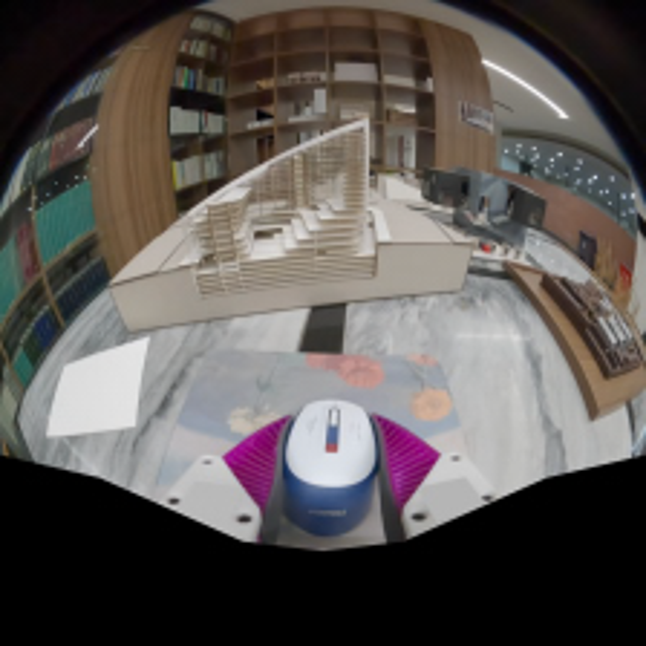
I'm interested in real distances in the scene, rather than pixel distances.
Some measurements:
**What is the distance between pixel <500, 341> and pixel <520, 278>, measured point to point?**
23.3 cm

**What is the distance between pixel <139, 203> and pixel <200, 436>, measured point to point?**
163.4 cm

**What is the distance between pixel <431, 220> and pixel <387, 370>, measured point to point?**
32.2 cm

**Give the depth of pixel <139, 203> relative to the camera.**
111.7 cm

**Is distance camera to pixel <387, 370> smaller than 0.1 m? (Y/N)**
N

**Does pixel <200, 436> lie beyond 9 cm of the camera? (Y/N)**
Y

